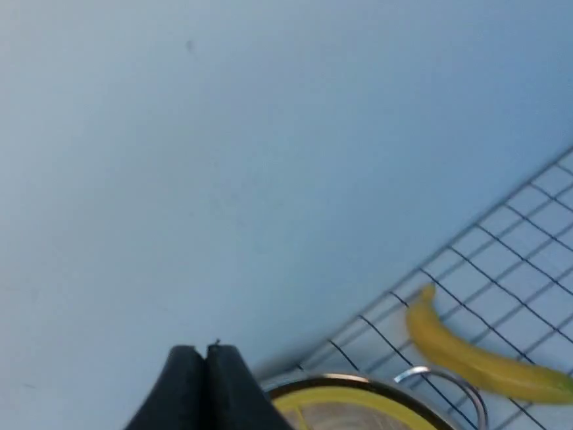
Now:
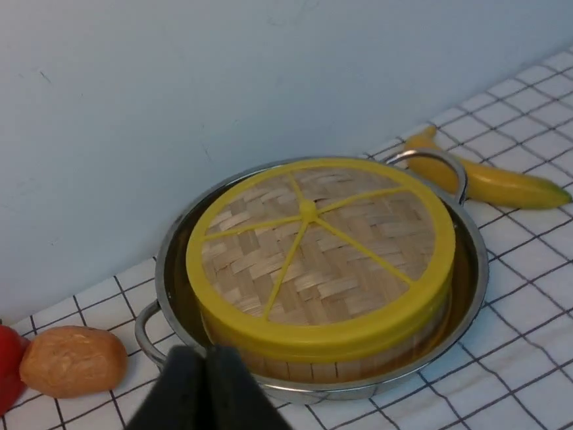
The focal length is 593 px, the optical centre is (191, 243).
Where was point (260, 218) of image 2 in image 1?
out of view
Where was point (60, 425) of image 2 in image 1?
out of view
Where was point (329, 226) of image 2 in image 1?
out of view
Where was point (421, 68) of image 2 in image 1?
[418, 231]
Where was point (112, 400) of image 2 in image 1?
out of view
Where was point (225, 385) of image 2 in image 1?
on the gripper
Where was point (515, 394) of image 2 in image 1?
out of view
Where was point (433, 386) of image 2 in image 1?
out of view
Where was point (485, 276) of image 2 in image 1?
out of view
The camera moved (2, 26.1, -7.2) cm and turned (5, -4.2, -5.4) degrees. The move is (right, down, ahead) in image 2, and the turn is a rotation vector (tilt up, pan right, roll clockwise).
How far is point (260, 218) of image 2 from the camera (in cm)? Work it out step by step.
In image 1: out of view, so can't triangulate
Estimated depth ≈ 49.3 cm
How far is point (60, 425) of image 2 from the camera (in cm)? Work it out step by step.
In image 1: out of view, so can't triangulate
Estimated depth ≈ 51.8 cm
